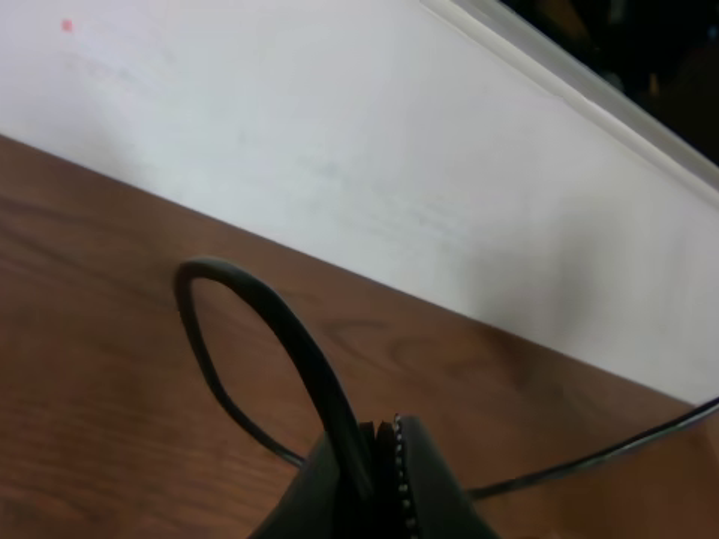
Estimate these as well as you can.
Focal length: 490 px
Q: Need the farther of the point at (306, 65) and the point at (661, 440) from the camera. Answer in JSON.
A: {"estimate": "point at (661, 440)"}
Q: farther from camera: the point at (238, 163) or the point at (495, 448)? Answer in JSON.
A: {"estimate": "point at (495, 448)"}
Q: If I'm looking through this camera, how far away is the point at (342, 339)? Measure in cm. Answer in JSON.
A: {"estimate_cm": 63.1}
